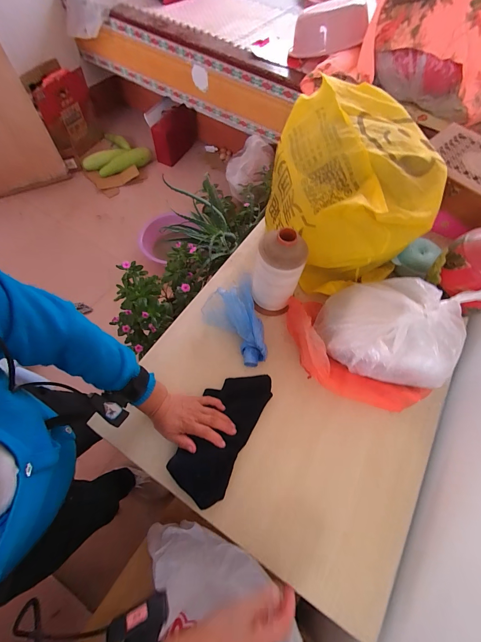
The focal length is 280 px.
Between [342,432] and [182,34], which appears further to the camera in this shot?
[182,34]

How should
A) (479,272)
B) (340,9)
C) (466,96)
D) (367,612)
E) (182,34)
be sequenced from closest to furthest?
(367,612) → (479,272) → (466,96) → (340,9) → (182,34)

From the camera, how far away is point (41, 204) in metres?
1.848

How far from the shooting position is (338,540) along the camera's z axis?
46.0 centimetres

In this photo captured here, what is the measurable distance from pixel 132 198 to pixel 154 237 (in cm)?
50.6

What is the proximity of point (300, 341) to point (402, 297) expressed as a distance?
0.203 m

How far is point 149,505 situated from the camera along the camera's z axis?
3.739ft

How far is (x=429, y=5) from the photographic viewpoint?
1.031 m

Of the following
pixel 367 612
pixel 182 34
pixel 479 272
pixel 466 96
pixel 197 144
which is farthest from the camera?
pixel 197 144

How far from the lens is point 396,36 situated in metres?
1.122

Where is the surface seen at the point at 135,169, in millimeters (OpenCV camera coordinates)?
(-756, -1085, 1992)

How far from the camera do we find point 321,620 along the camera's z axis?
60.7 centimetres

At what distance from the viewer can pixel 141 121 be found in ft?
6.863

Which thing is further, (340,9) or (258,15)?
(258,15)

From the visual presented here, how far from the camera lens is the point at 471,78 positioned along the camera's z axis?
1.052 meters

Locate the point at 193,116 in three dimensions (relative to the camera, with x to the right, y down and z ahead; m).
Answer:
(-0.371, -1.603, 2.178)

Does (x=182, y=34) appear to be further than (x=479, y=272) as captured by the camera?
Yes

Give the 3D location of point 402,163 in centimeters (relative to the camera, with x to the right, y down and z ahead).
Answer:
(29.8, -29.1, 51.2)

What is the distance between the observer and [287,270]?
528 mm

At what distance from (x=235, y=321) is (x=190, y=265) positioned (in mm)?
578

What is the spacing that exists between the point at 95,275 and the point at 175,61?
1.407 meters

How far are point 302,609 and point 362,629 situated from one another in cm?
28.9

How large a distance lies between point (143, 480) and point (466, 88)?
1978 millimetres
